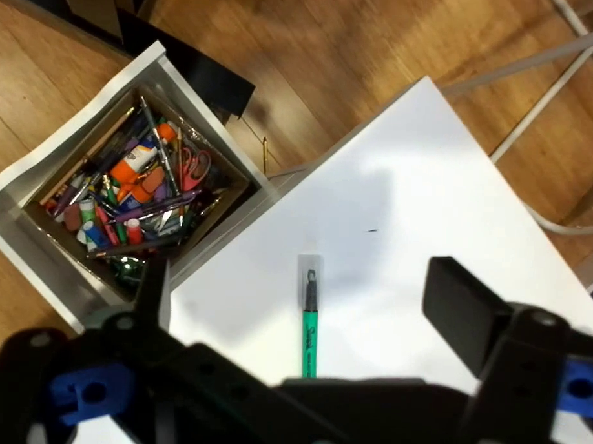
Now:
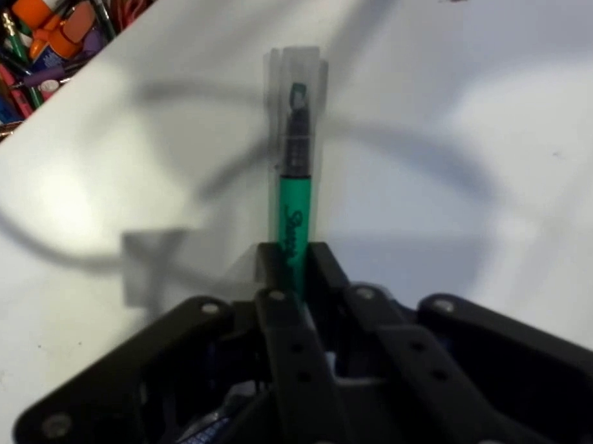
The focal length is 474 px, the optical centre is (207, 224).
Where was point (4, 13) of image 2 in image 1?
[105, 174]
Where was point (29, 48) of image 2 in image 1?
[117, 194]
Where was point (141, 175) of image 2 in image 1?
[229, 308]
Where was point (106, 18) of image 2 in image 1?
[172, 179]
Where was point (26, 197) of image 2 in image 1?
[177, 318]
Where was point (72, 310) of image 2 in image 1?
hidden
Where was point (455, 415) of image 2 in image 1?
on the gripper
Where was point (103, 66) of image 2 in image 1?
[214, 261]
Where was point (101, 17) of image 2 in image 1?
[169, 178]
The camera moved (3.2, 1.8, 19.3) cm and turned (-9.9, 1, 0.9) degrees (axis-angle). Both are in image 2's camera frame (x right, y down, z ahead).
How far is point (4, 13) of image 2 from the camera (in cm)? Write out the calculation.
In image 1: (105, 174)
Lens distortion: small
Without the rotation = (105, 174) rotated by (9.9, -1, -0.9) degrees = (91, 90)
Disparity in x = 91 − 4 = 87 px
Pixels from centre = 91 − 207 = -116 px
Depth = (focal length × move right − pixels from centre × move ahead) ÷ disparity = (474 × 3.2 − (-116) × 19.3) ÷ 87 = (1516.8 − (-2238.8)) ÷ 87 = 3755.6 ÷ 87 = 43.2 cm
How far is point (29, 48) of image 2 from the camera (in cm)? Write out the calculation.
In image 1: (117, 194)
Lens distortion: small
Without the rotation = (117, 194) rotated by (9.9, -1, -0.9) degrees = (105, 111)
Disparity in x = 105 − 29 = 76 px
Pixels from centre = 105 − 207 = -102 px
Depth = (focal length × move right − pixels from centre × move ahead) ÷ disparity = (474 × 3.2 − (-102) × 19.3) ÷ 76 = (1516.8 − (-1968.6)) ÷ 76 = 3485.4 ÷ 76 = 45.9 cm
